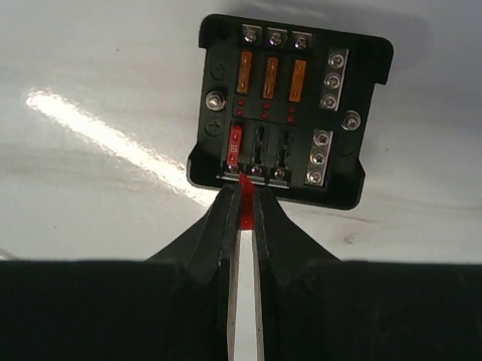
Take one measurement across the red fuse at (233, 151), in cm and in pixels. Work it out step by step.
Actual span ≈ 2.2 cm
Endpoints: (231, 168), (237, 124)
Apparent span = √((237 - 231)² + (168 - 124)²) = 44 px
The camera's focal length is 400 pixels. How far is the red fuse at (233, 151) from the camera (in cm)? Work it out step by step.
Distance from the camera = focal length · actual span / apparent span = 400 · 2.2 / 44 = 20.0 cm
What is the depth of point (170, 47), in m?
0.21
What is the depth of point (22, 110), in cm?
22.8
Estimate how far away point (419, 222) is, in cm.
23.1
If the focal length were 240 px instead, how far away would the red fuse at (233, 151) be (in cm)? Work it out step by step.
Distance from the camera = focal length · actual span / apparent span = 240 · 2.2 / 44 = 12.0 cm
